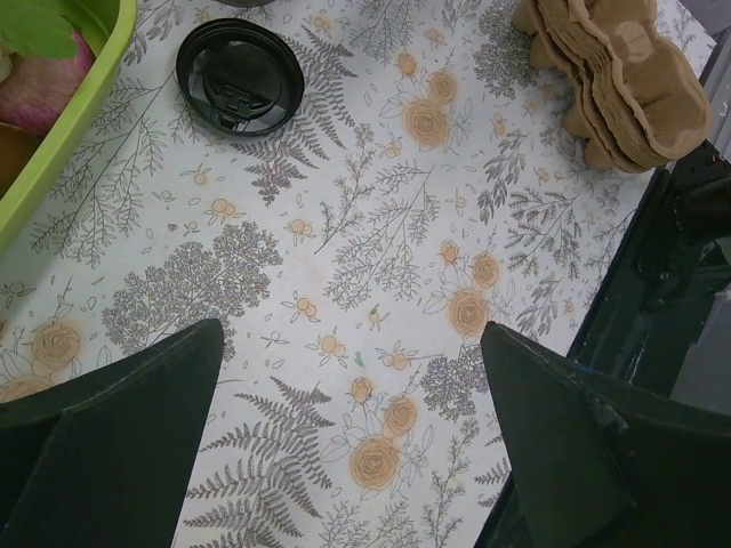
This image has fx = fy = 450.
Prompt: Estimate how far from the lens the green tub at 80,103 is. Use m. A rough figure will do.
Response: 0.23 m

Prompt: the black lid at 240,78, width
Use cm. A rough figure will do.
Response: 9 cm

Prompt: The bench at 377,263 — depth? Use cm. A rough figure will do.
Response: 37 cm

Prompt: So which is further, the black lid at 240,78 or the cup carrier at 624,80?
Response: the cup carrier

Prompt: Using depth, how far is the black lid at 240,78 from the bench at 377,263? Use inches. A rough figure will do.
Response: 7 in

